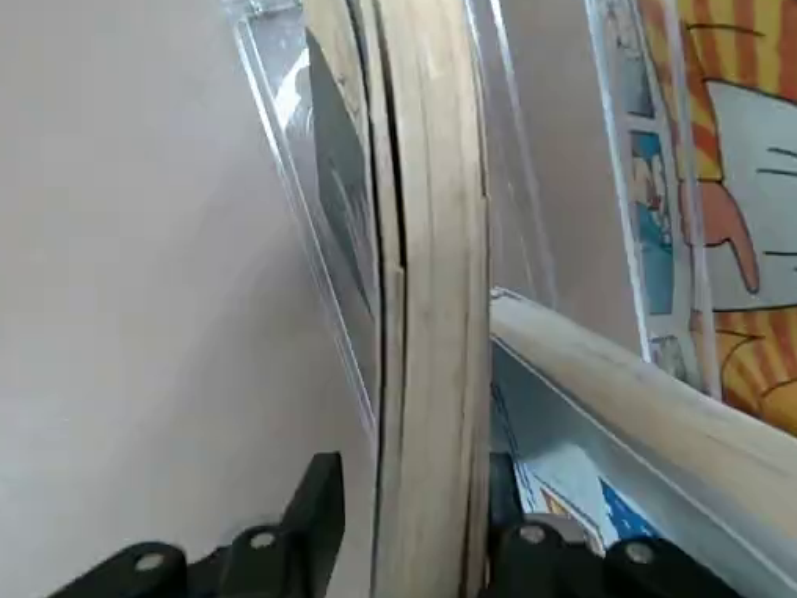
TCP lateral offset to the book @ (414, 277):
Right 0.3 centimetres.
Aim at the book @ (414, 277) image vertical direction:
Up.
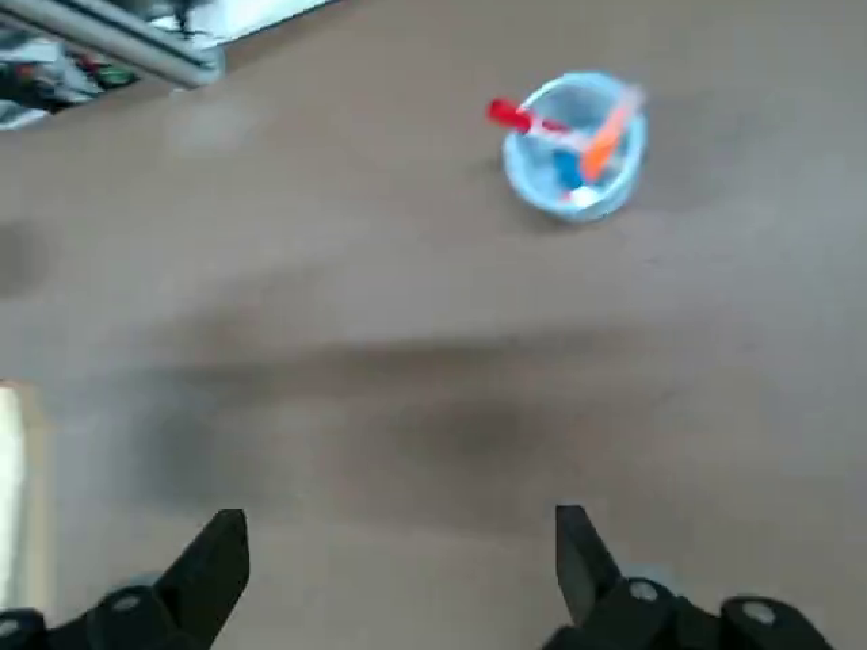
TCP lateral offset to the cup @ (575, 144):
Right 10.8 centimetres.
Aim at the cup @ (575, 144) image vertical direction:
Up.
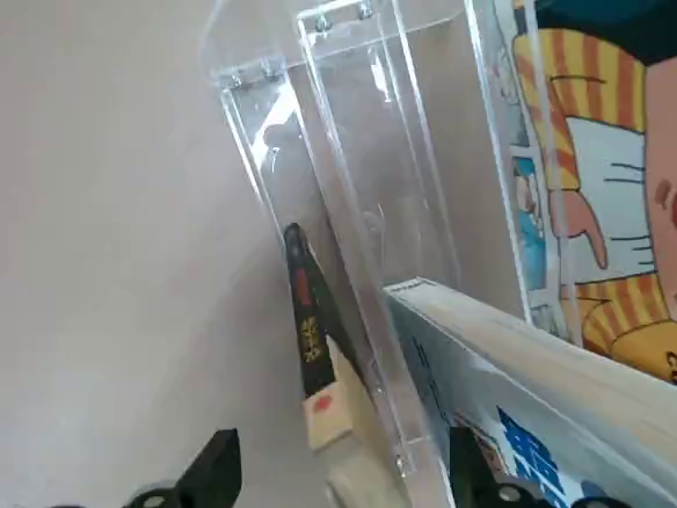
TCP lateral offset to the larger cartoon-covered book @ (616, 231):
Right 7.5 centimetres.
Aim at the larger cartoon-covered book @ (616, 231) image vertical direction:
Up.
